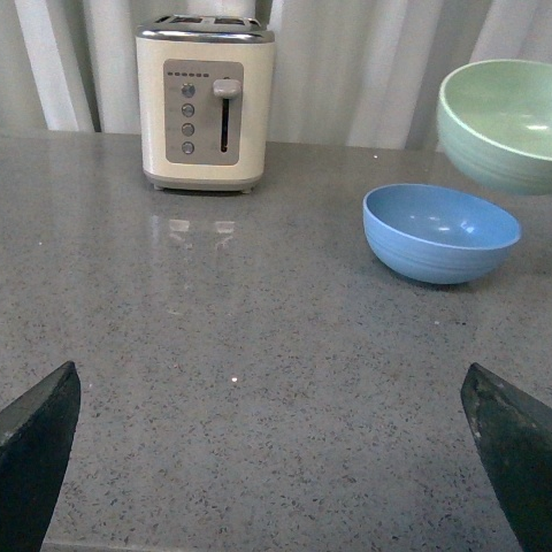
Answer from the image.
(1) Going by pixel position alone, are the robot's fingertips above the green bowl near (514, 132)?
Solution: No
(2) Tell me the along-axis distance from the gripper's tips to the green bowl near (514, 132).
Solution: About 34.1 centimeters
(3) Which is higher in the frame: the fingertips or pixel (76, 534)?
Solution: The fingertips
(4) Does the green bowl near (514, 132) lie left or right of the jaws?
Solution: Right
